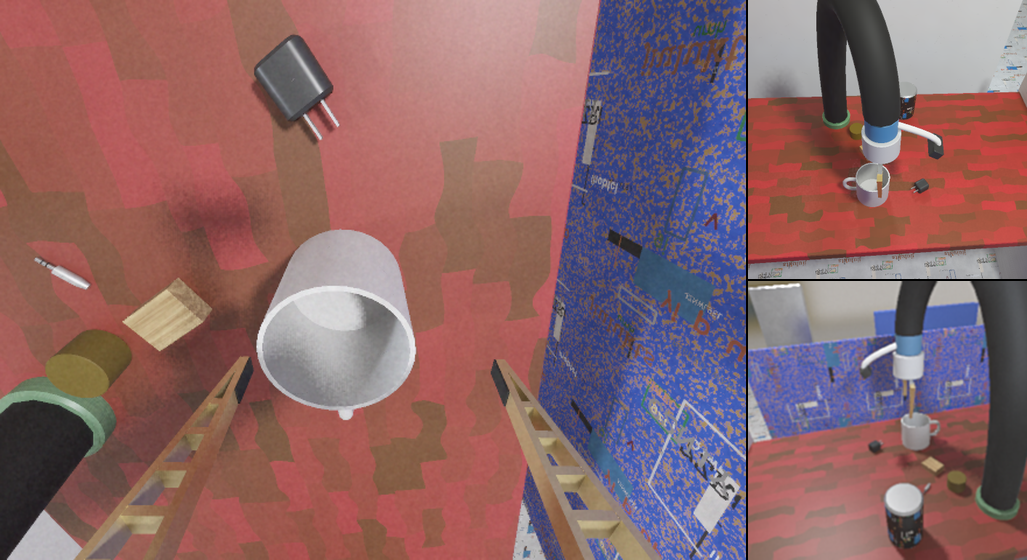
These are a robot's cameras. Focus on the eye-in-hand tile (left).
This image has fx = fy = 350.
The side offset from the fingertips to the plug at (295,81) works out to 4.1 centimeters to the left.
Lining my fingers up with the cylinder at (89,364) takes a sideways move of 21.4 centimeters to the left.
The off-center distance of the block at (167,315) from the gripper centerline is 15.3 centimeters to the left.
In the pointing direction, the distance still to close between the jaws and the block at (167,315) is 9.2 centimeters.
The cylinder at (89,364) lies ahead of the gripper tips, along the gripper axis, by 7.6 centimeters.
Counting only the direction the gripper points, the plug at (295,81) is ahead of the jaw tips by 9.1 centimeters.
